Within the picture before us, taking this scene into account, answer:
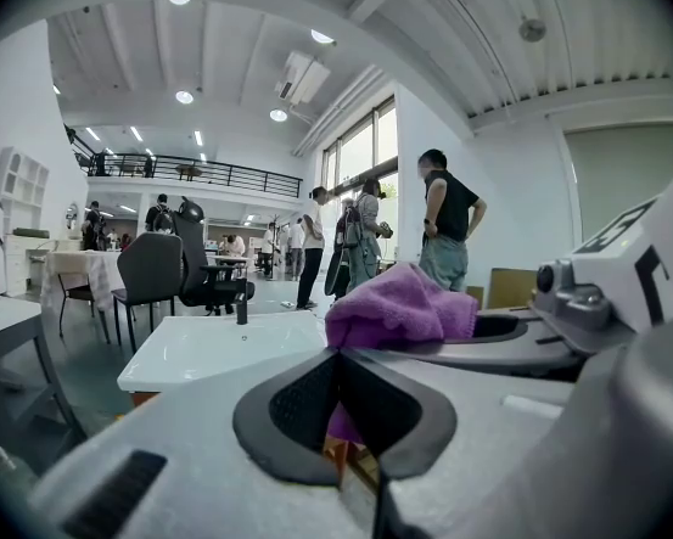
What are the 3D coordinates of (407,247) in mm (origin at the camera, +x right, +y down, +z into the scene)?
(1126, -343, 2802)

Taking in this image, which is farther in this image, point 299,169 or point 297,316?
point 299,169

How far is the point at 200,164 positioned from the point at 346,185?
4999 mm

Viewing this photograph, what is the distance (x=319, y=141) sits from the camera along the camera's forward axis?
17.248 ft

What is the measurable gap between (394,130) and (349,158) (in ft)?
5.25

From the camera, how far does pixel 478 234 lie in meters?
1.88

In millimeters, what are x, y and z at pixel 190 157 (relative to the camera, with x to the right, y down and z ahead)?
(-4845, -3612, 4486)

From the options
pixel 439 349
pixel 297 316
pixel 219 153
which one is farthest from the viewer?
pixel 219 153

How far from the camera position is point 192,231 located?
128.2 cm

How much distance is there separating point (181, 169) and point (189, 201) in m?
5.73

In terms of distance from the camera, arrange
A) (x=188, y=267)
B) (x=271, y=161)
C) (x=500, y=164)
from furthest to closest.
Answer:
(x=271, y=161), (x=500, y=164), (x=188, y=267)

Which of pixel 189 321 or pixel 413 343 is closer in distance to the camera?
pixel 413 343

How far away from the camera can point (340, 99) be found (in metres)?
3.60

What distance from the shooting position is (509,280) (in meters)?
1.59

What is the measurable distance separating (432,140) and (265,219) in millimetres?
6356

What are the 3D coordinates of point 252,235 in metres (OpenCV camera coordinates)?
(-3.349, -1.332, 6.873)

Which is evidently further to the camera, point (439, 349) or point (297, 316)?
point (297, 316)

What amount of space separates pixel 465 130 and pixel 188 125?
7.41m

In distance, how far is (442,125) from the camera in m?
2.07

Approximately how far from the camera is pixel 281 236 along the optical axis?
6.51 m

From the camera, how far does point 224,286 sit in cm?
124.1

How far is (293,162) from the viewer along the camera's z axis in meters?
6.26

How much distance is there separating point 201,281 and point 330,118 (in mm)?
5332
